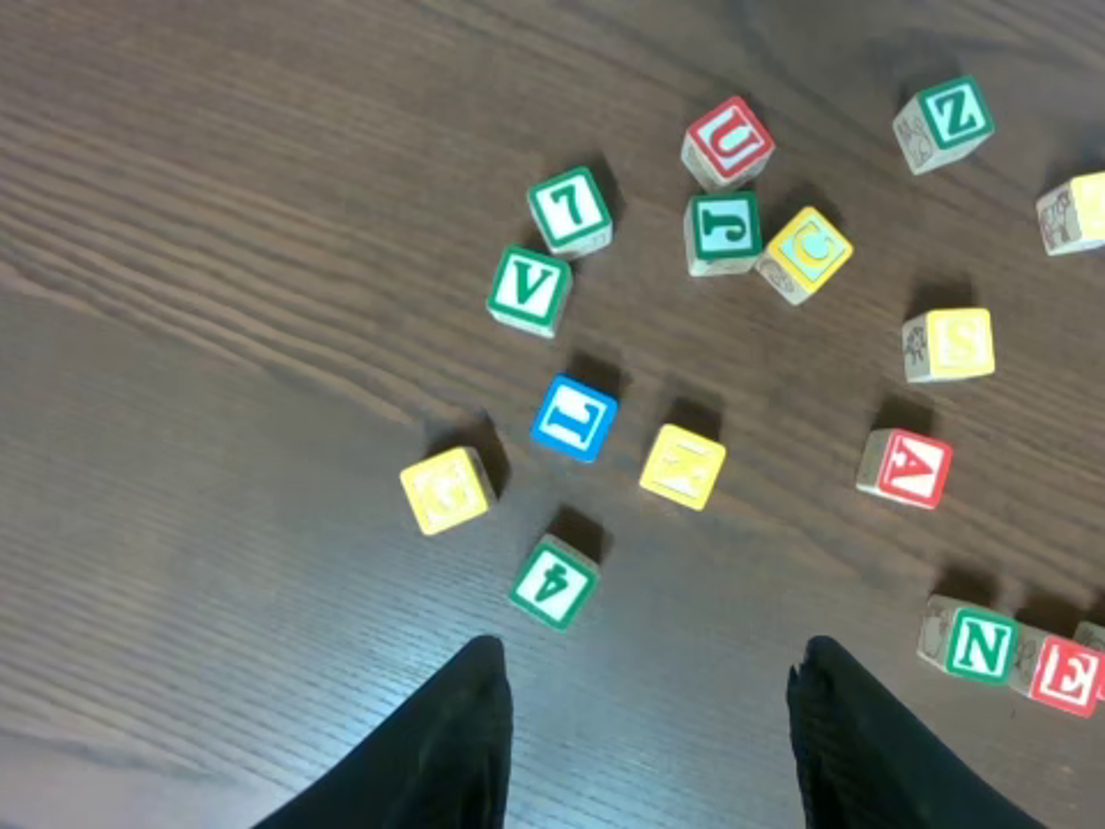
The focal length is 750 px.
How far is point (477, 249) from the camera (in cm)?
36.0
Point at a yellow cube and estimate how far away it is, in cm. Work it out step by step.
Pixel: (682, 468)
Edge pixels: (669, 499), (696, 435)
Span in the image = √((696 - 669)² + (499 - 435)²) = 69 px
Physical span ≈ 3.0 cm
Depth = focal length · physical span / span in the image = 750 · 3.0 / 69 = 32.6 cm
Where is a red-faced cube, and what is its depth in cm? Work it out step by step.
Pixel: (728, 141)
Edge pixels: (693, 172), (760, 124)
Span in the image = √((760 - 693)² + (172 - 124)²) = 82 px
Physical span ≈ 3.7 cm
Depth = focal length · physical span / span in the image = 750 · 3.7 / 82 = 33.8 cm
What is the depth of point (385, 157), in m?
0.360
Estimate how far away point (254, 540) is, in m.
0.347
